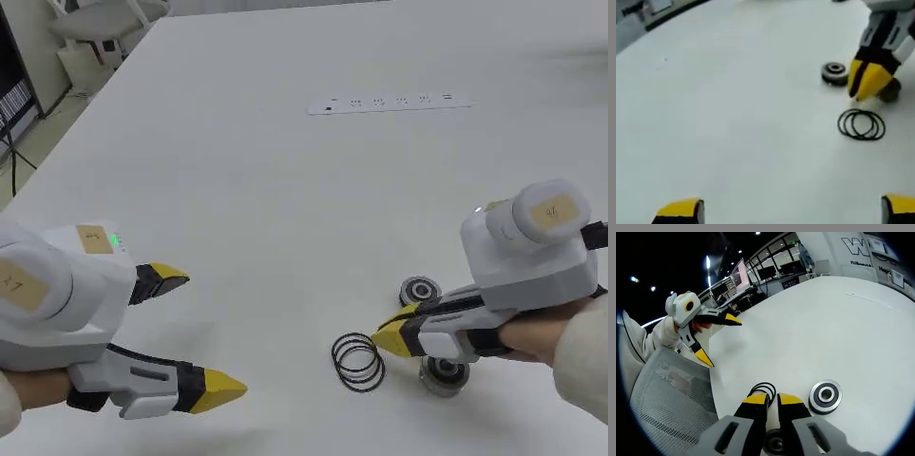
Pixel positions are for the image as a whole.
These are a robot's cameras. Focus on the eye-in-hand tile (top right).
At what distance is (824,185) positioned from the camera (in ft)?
0.549

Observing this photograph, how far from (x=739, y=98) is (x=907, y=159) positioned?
9.32 inches

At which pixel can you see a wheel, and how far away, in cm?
[836,73], 25.6 cm

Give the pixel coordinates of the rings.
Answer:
[863, 125]

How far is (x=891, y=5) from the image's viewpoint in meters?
0.168

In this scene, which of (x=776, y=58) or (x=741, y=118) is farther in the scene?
(x=776, y=58)

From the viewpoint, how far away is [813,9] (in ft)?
1.778

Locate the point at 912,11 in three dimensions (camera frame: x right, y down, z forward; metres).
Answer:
(0.164, -0.118, 0.148)

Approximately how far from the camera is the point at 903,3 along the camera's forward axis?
0.150 m

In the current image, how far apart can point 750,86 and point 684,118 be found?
0.374 ft

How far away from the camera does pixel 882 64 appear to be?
179 millimetres

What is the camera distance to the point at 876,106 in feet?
0.728

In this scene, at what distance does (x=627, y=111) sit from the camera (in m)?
0.327

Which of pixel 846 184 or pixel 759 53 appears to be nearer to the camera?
pixel 846 184

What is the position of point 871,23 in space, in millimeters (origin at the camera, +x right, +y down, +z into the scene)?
(143, -125, 216)

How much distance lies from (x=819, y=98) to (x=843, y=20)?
331mm

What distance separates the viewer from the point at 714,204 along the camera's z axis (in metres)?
0.174

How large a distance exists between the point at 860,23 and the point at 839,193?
0.449 metres

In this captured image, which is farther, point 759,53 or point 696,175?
point 759,53
